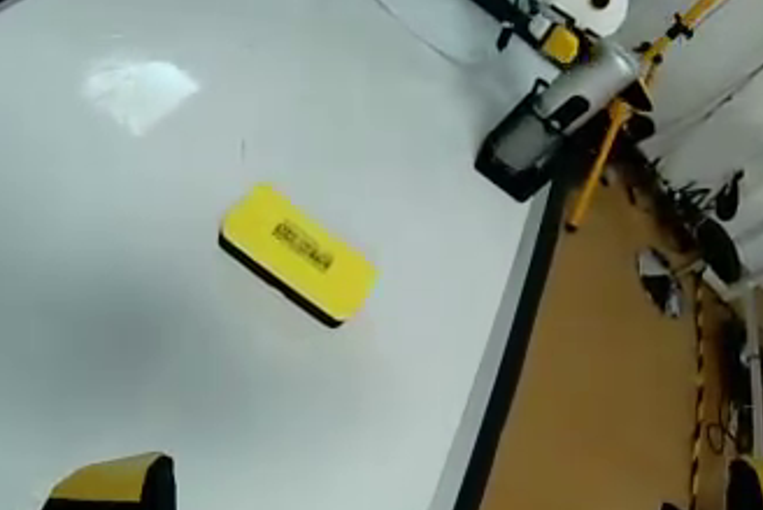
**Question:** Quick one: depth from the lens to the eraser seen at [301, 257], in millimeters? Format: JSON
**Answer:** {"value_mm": 318}

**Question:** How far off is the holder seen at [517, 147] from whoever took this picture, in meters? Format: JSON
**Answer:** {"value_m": 0.486}

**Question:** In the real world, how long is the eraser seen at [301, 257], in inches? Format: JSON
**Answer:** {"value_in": 4.4}

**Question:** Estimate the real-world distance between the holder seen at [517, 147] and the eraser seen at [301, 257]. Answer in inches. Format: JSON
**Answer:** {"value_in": 10.3}

